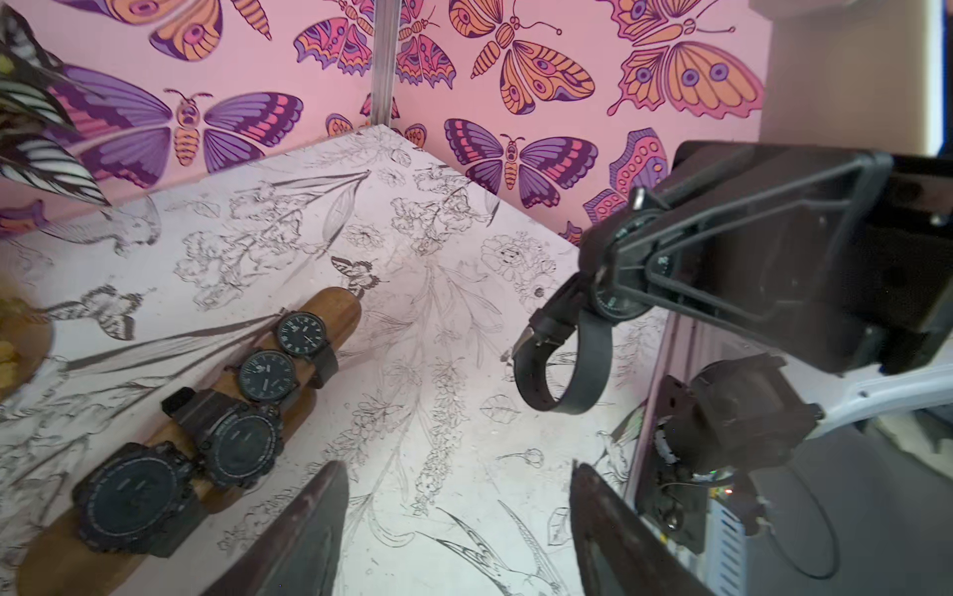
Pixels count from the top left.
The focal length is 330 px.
Checking alignment with the stand seen at [340, 310]: does the arm go left or right?
(A) left (B) right
A
If the end effector travels 9 centimeters straight along where it's pointed, does it stop short of the stand seen at [340, 310]?
(A) No (B) Yes
B
